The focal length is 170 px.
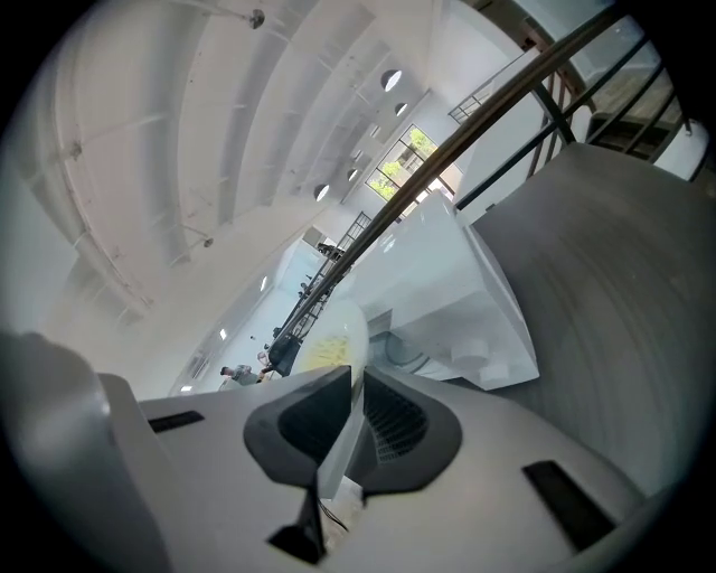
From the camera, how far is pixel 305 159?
14.065 ft

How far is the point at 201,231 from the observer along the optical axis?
289.0 cm

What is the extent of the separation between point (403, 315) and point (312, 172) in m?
6.461

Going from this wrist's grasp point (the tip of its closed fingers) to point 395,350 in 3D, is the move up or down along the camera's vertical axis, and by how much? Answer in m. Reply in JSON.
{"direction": "down", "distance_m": 0.127}

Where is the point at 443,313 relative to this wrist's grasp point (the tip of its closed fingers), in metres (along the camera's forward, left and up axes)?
(0.022, -0.079, 0.030)

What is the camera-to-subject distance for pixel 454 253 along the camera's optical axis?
0.148m

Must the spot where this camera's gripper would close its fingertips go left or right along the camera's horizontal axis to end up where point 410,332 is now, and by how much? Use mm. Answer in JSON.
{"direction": "right", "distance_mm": 61}

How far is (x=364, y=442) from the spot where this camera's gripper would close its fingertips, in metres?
0.456

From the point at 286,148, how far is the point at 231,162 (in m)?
1.557

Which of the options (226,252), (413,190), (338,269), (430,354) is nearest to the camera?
(430,354)

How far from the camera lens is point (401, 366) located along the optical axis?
1.284ft

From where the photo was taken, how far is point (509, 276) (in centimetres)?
31.9

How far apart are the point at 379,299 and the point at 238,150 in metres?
4.079

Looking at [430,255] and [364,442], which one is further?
[364,442]

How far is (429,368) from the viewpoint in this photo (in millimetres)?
330

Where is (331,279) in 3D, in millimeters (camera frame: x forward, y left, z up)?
(1105, 159, 44)

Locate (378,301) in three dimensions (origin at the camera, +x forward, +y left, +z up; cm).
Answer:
(23.3, -3.2, -2.2)

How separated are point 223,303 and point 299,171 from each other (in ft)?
14.071

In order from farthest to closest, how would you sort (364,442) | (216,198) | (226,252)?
(226,252) → (216,198) → (364,442)

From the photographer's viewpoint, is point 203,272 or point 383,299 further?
point 203,272

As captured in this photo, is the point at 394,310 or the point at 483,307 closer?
the point at 483,307

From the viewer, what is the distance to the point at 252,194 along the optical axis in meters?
3.643

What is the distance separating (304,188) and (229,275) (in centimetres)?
404.6

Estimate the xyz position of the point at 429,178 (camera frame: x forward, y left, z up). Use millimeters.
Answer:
(566, -284, 418)

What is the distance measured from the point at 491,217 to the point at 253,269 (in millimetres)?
4505

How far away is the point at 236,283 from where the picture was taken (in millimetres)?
3444

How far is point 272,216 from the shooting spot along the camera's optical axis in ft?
15.248
